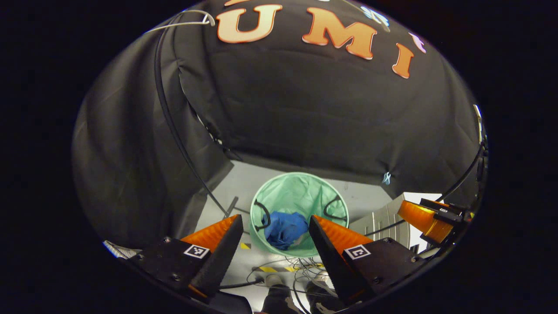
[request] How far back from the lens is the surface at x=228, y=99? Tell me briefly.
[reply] 707 millimetres from the camera.
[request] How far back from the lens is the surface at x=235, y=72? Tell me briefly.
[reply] 565 millimetres from the camera.
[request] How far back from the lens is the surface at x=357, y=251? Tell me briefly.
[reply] 61 millimetres from the camera.
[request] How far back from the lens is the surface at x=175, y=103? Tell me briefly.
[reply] 573 millimetres from the camera.
